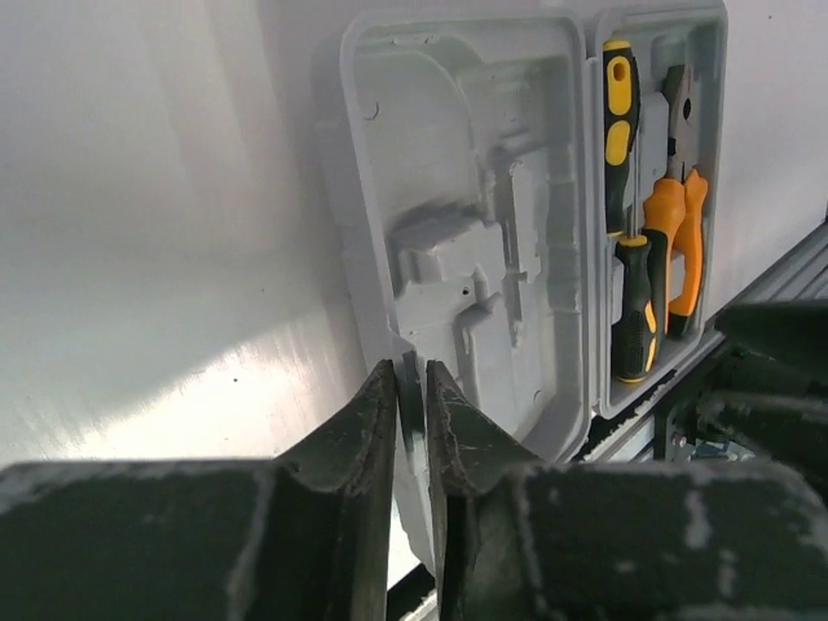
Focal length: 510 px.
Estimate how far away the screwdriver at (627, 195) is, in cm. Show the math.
Physical span: about 17.8 cm
Edge pixels: (623, 41), (634, 381)
Apparent span = sqrt((634 - 623)^2 + (381 - 41)^2) = 340 px
Distance = focal length * physical span / apparent span = 510 * 17.8 / 340 = 26.7 cm
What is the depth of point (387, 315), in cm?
15.0
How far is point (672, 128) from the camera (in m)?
0.259
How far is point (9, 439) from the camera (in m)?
0.127
